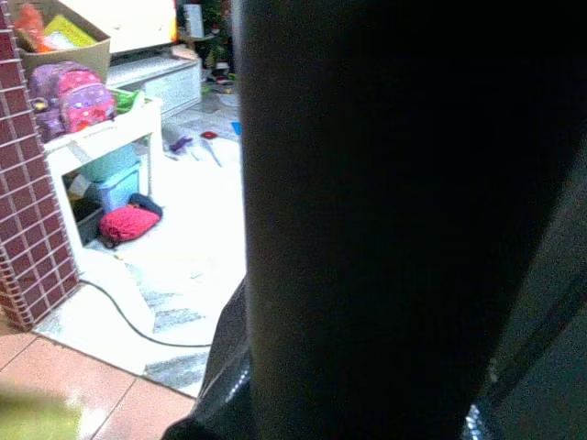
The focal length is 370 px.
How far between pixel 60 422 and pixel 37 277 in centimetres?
33.4

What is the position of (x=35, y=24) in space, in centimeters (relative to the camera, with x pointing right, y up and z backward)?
(-72.4, 54.0, -105.4)

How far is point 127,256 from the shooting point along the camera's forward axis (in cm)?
117.6

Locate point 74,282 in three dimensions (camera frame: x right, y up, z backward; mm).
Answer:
(-599, -186, -1024)

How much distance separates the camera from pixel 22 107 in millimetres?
747

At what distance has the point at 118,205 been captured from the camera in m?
1.287

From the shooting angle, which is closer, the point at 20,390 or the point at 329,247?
the point at 329,247

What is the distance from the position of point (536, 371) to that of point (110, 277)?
1.052 metres

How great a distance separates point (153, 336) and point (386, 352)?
1.001 meters

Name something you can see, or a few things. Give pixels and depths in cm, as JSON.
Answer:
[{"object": "pole", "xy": [385, 210], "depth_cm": 5.2}]

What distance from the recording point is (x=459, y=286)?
5.5 centimetres

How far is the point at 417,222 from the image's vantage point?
0.170 ft

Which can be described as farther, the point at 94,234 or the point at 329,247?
the point at 94,234

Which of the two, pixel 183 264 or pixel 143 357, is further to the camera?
pixel 183 264

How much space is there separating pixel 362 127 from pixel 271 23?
0.73 inches

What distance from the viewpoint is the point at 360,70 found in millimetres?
48

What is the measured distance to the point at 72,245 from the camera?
40.42 inches

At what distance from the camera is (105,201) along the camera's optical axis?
1217 millimetres
